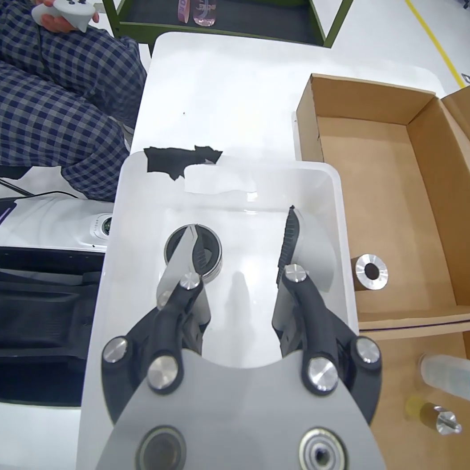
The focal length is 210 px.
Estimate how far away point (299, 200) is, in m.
0.270
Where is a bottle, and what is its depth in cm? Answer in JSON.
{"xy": [204, 9], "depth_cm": 65.1}
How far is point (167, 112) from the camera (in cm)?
32.5
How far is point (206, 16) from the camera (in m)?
0.670
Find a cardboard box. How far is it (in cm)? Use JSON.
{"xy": [432, 196], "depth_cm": 31.4}
